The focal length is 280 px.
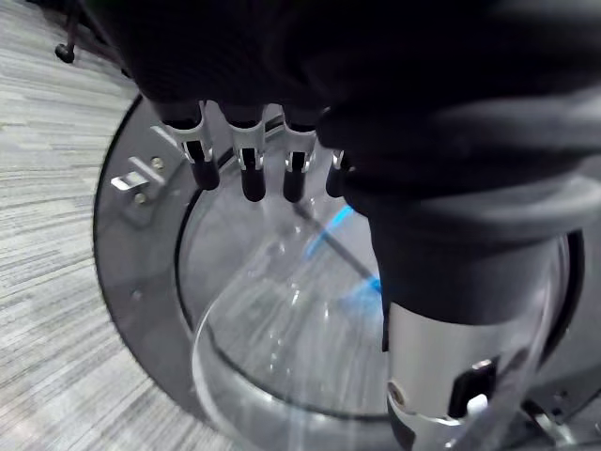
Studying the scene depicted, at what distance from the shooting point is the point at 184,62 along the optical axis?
6.6cm

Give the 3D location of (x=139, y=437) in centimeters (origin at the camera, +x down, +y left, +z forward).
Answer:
(32.2, 26.6, 44.6)

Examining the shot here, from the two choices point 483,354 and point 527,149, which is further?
point 483,354

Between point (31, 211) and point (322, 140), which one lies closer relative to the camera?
point (322, 140)

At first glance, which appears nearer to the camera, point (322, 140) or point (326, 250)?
point (322, 140)

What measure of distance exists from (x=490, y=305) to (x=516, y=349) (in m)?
0.170

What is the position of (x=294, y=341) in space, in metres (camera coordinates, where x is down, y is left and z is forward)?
(0.068, 0.008, 0.180)

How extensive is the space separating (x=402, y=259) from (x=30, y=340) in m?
0.624

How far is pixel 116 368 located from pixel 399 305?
0.598 m

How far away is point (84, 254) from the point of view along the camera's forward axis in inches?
24.12

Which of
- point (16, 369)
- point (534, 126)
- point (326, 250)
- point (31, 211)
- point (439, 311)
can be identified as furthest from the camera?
point (31, 211)

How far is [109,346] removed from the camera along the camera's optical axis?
513 millimetres

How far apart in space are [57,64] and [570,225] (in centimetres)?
152.1

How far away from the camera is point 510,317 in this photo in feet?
0.208

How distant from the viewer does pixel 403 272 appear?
64mm

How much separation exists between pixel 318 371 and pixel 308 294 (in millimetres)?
50

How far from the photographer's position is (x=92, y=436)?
1.357 feet

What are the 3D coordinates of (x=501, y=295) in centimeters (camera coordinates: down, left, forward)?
(1.3, -4.1, 5.9)

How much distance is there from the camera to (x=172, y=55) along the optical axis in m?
0.065

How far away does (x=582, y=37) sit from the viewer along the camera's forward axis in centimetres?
3.6

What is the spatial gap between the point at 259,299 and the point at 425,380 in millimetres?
118

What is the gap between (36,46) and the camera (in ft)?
3.343

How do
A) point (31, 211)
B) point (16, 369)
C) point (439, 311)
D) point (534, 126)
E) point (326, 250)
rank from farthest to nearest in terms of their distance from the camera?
point (31, 211)
point (16, 369)
point (326, 250)
point (439, 311)
point (534, 126)
